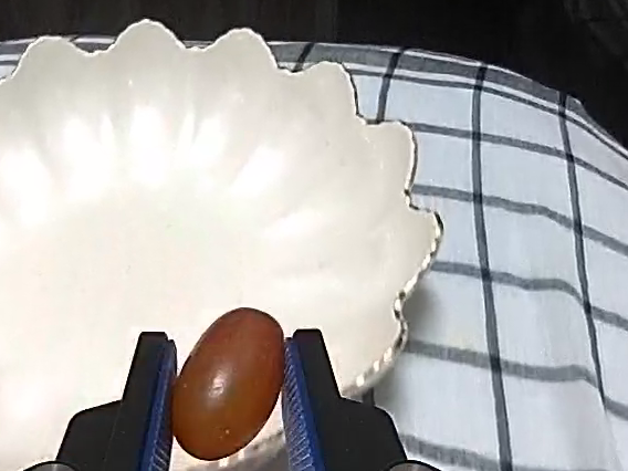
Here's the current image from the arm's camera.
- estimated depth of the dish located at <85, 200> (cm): 38.5
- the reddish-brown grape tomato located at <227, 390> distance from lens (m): 0.108
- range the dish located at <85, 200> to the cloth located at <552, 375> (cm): 26.6
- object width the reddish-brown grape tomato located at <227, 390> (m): 0.017
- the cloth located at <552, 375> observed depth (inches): 11.0
